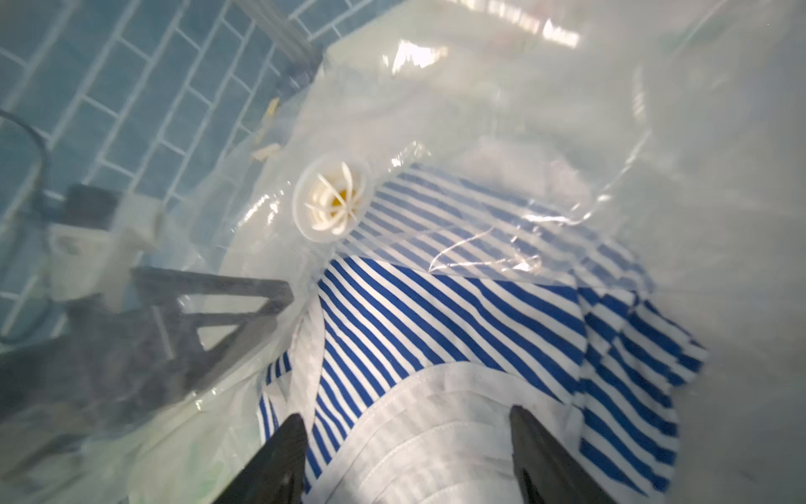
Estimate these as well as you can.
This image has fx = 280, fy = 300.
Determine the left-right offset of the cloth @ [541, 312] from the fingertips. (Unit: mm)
Roughly 72 millimetres to the right.

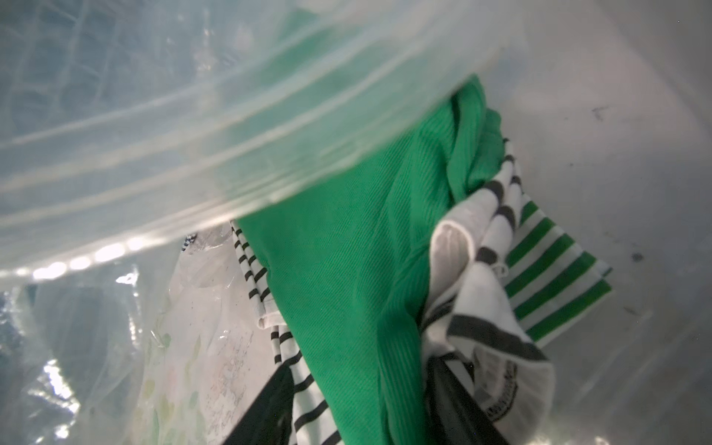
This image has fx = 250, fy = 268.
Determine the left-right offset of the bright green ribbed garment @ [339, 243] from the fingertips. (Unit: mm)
Roughly 12 millimetres to the left.

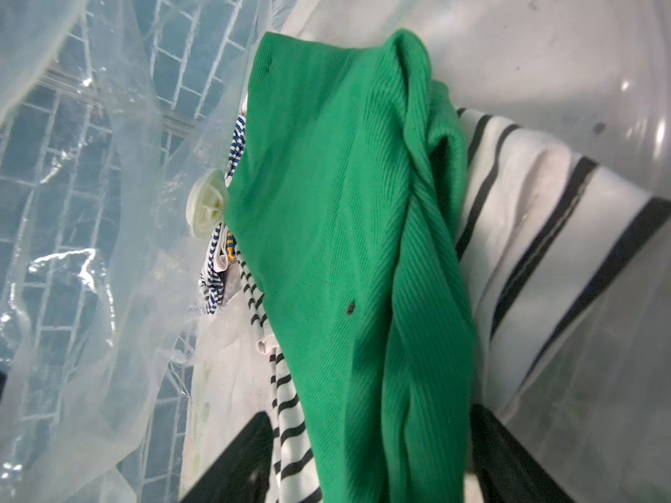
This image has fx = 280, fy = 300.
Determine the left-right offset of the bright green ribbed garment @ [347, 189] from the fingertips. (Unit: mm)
Roughly 10 millimetres to the left.

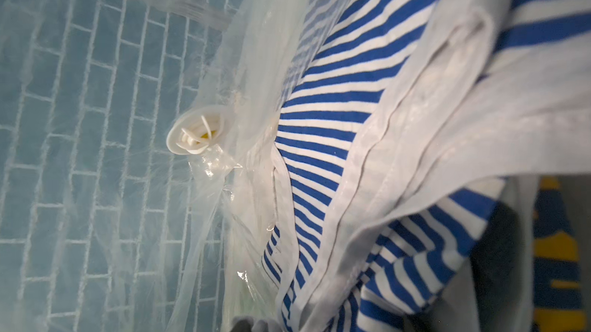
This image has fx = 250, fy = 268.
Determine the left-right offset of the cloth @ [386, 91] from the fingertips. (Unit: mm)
Roughly 22 millimetres to the right.

